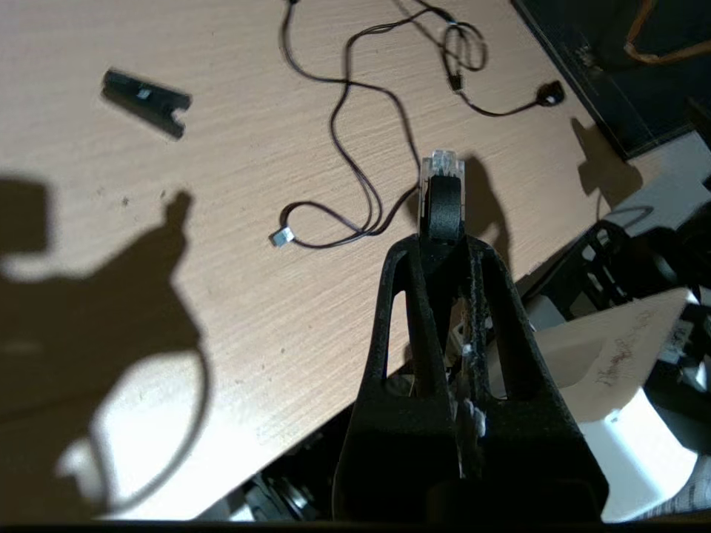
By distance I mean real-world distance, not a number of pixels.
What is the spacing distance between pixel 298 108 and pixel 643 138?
518 mm

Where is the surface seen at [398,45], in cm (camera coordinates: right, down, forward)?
(5.1, -25.6, 55.7)

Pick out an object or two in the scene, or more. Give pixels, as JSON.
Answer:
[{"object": "ethernet cable", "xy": [440, 194]}]

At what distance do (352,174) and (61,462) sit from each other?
0.327 metres

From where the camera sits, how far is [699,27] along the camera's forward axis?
54.9cm

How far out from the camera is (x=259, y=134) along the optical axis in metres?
0.449

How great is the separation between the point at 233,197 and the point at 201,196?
0.026 meters

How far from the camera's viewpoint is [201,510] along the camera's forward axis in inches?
13.83

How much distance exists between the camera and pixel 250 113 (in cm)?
45.0

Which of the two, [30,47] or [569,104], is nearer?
[30,47]

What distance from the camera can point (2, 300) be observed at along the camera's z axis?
33.6 centimetres

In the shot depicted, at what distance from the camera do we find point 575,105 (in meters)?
0.695

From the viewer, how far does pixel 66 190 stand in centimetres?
36.9

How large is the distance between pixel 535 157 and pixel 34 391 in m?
0.579

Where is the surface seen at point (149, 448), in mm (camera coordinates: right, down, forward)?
(-142, 127, 349)

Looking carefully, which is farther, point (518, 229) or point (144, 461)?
point (518, 229)

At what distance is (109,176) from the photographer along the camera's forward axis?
0.384 m
